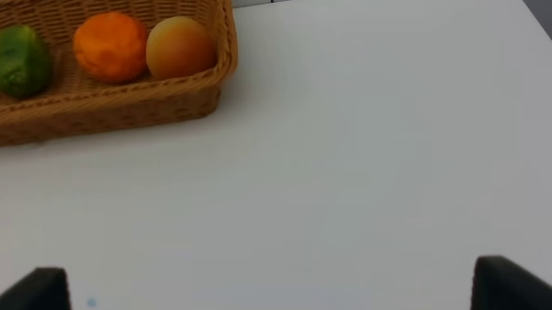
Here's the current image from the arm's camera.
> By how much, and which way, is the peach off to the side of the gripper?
left 69 millimetres
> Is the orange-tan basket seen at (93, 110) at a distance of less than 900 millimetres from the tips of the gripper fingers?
yes
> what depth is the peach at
around 518 millimetres
